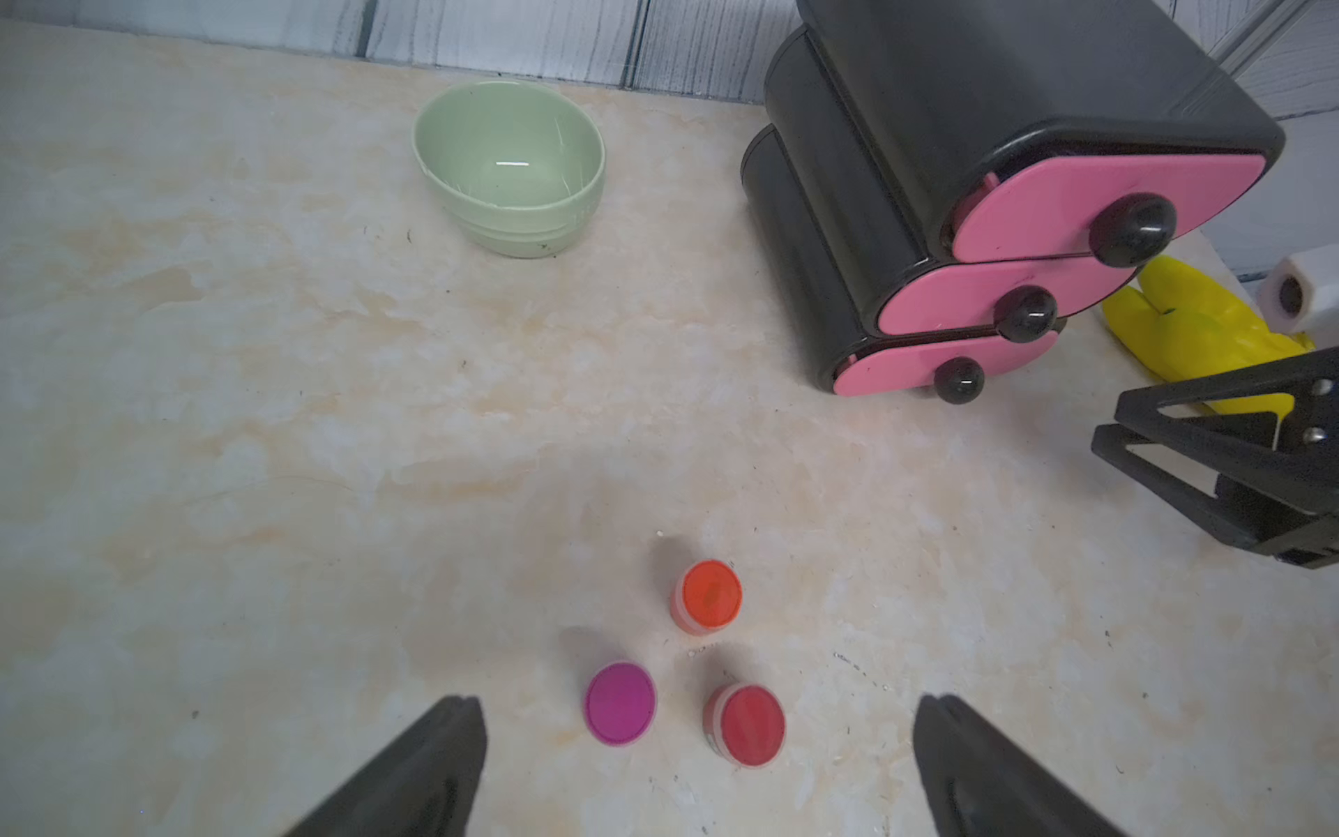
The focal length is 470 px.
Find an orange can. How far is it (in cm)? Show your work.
Location: (708, 591)
Edge pixels: (679, 626), (733, 571)
Apparent size = √((733 − 679)² + (626 − 571)²) = 77 px
Real size ≈ 3.7 cm
Distance from the camera = focal length × real size / apparent size = 470 × 3.7 / 77 = 22.6 cm
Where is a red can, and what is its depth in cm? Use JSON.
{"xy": [741, 716], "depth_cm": 21.0}
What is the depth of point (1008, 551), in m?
0.30
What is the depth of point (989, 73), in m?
0.20
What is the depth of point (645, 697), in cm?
20.7
